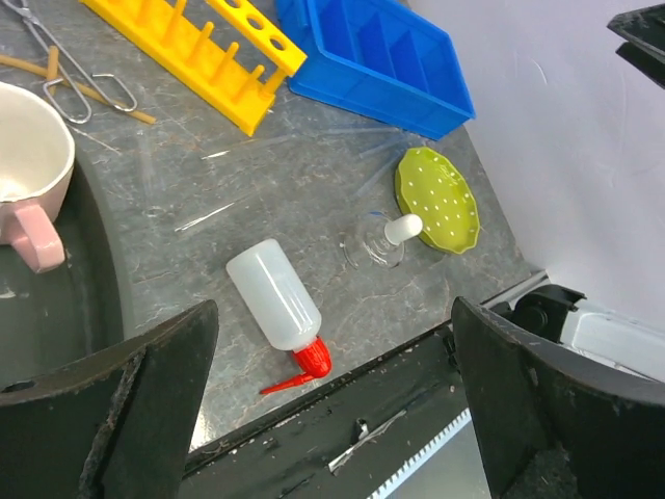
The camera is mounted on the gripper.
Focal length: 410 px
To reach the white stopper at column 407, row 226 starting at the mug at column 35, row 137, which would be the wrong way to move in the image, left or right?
left

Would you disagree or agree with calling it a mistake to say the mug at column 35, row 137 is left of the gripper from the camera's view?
disagree

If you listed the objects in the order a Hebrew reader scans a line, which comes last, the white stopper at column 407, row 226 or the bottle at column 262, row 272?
the bottle

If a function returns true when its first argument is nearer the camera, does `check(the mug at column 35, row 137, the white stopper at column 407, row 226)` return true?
yes

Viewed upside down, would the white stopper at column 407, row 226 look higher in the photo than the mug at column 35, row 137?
yes

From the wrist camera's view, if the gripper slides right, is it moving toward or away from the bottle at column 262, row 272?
away from

